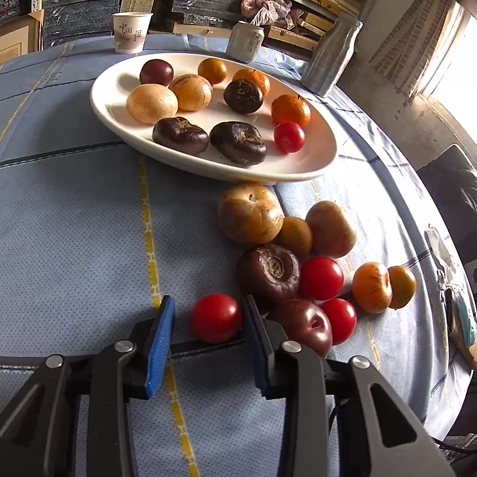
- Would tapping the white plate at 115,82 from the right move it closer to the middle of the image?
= no
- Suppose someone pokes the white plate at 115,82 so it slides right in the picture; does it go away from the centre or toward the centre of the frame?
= toward the centre
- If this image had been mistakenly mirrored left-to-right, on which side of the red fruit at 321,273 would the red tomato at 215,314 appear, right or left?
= right
